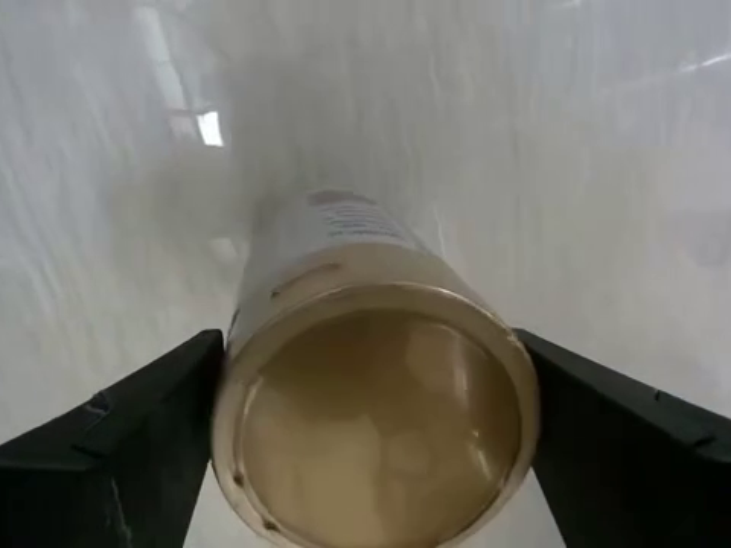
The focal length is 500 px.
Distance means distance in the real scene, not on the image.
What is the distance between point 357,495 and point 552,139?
15.5 centimetres

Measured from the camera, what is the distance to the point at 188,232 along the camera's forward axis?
0.598 ft

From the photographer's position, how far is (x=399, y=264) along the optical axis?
88 millimetres

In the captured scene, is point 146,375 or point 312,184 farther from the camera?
point 312,184

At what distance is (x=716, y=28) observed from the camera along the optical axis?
0.189 meters

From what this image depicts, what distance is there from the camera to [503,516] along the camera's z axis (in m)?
0.245

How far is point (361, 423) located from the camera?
3.39 inches

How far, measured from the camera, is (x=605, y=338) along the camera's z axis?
0.222 m

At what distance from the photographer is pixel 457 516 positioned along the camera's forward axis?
0.298 ft

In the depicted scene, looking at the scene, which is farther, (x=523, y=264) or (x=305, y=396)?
(x=523, y=264)

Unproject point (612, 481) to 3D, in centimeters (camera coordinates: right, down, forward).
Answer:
(3.6, 3.0, 7.4)

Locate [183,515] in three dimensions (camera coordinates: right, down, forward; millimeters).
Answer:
(-31, 41, 80)

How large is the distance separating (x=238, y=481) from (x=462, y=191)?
0.141 metres

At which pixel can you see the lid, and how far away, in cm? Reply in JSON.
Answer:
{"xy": [375, 404], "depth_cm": 8.6}

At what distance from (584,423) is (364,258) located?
0.146ft

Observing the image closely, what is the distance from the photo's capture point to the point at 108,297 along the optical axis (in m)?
0.185

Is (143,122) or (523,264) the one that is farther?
(523,264)

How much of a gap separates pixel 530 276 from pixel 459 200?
45mm
